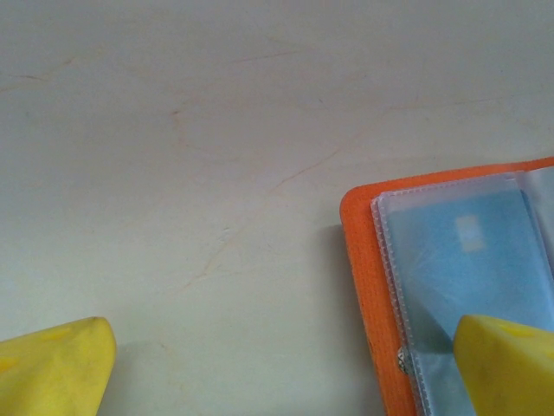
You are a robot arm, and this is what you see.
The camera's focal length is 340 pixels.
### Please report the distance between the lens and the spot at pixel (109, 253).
Around 11.1 centimetres.

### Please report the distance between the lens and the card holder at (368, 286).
Around 9.9 centimetres.

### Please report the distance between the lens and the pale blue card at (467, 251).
Around 10.1 centimetres.

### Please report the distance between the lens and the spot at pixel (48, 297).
Around 10.7 centimetres.

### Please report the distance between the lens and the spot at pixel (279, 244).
Around 11.6 centimetres.

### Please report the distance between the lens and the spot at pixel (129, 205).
Around 11.4 centimetres.

